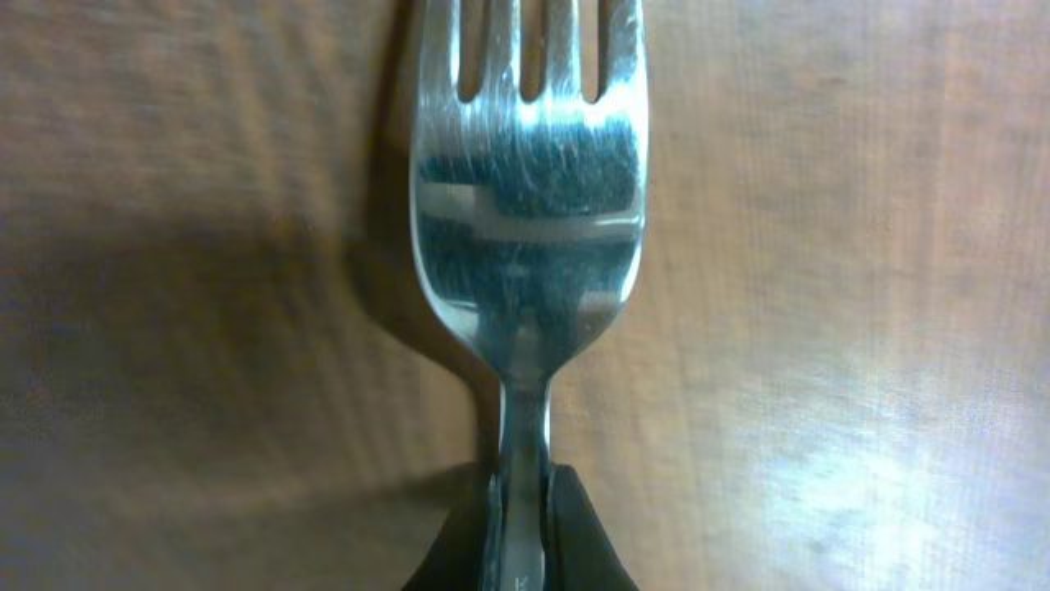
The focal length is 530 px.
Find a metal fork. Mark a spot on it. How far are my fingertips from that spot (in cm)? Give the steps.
Where the fingertips would meet: at (519, 489), depth ≈ 9.5 cm
Metal fork: at (530, 166), depth ≈ 7.2 cm
Forward = object depth − fingertip depth = 7.2 − 9.5 = -2.3 cm
Right of the fingertips ≈ 0.2 cm
Down from the fingertips ≈ -5.2 cm
Straight-line distance = √(forward² + right² + down²) = √((-2.3)² + 0.2² + (-5.2)²) = 5.7 cm
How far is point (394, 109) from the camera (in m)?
0.07
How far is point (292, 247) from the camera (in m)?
0.07
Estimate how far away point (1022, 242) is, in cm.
9.1
